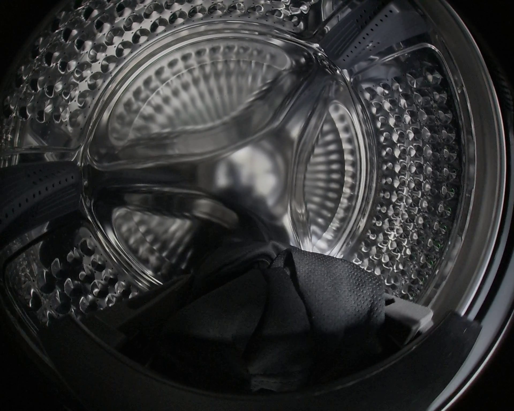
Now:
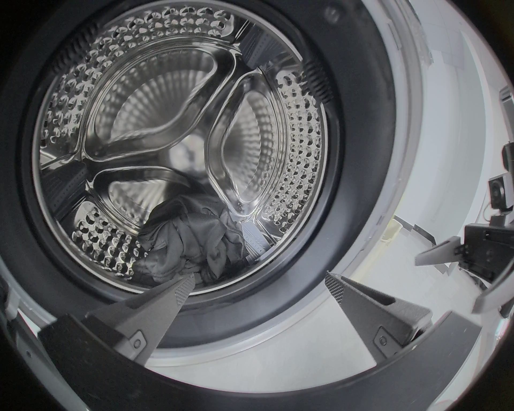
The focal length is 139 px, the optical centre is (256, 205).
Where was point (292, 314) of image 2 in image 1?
out of view
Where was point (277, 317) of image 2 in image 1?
out of view
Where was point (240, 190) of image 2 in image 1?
[315, 238]
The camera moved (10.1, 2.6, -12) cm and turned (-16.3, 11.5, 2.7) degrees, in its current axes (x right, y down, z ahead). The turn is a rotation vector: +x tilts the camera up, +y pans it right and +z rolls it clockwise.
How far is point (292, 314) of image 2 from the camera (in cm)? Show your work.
Match in image 1: out of view, so can't triangulate
Depth ~ 14.2 cm
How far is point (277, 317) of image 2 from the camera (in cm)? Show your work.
Match in image 1: out of view, so can't triangulate
Depth ~ 14.0 cm
